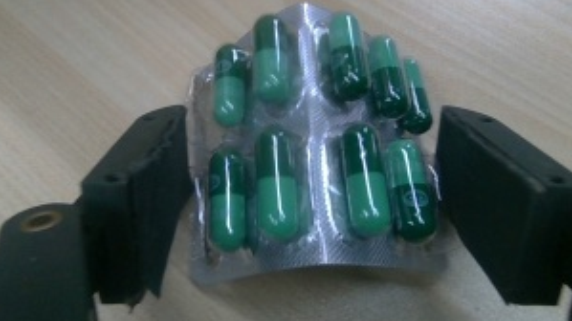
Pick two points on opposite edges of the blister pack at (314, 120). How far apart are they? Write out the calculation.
Physical size ≈ 5.7 cm
Edges: (309, 4), (322, 263)
Size in the image = √((322 - 309)² + (263 - 4)²) = 259 px
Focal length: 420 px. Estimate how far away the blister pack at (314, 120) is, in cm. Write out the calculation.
Depth = focal length · physical size / size in the image = 420 · 5.7 / 259 = 9.2 cm
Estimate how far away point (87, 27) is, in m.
0.129
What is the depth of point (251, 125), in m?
0.088
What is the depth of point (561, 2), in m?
0.135
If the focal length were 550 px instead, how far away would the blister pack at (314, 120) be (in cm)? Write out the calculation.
Depth = focal length · physical size / size in the image = 550 · 5.7 / 259 = 12.1 cm
